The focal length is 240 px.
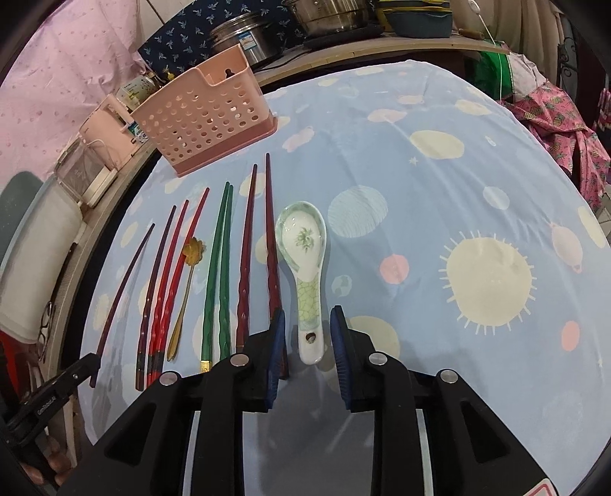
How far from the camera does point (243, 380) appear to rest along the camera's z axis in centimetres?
7.2

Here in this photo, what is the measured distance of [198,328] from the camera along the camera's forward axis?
0.567 ft

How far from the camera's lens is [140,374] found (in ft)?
0.546

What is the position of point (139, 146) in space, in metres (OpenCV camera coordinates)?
(-0.589, -0.387, 0.613)

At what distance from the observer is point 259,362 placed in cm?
8.1

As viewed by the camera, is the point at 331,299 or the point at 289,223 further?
the point at 289,223

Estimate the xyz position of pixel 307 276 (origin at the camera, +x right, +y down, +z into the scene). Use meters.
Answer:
(0.000, 0.013, 0.155)

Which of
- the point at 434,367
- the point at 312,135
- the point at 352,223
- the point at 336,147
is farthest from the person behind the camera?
the point at 312,135

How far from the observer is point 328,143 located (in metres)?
0.234

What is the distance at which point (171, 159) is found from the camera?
0.317 meters

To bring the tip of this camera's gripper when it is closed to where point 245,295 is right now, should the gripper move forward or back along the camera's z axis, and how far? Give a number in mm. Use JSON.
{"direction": "forward", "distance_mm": 39}

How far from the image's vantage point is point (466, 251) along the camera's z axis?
0.422ft

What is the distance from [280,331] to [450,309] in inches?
3.78

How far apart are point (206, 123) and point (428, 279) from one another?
328 mm

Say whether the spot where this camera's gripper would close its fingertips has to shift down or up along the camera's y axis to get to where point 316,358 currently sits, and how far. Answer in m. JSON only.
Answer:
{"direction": "down", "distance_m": 0.023}

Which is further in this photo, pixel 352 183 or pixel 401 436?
pixel 352 183

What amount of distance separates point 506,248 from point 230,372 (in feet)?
0.564

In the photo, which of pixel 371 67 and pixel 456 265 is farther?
pixel 371 67

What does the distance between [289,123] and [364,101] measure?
4.42 inches

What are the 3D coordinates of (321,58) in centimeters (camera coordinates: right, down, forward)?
(3.7, -52.1, 46.1)

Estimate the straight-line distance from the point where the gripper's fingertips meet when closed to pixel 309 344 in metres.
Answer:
0.016

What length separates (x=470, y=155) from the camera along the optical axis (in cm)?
16.4

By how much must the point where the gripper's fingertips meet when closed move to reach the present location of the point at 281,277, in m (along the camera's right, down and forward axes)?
(-0.019, -0.021, 0.040)

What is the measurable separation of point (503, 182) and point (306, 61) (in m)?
0.611

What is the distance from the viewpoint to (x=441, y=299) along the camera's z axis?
121 mm

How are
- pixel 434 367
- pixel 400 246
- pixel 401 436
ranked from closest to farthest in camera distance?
pixel 401 436
pixel 434 367
pixel 400 246

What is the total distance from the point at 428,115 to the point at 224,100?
258mm
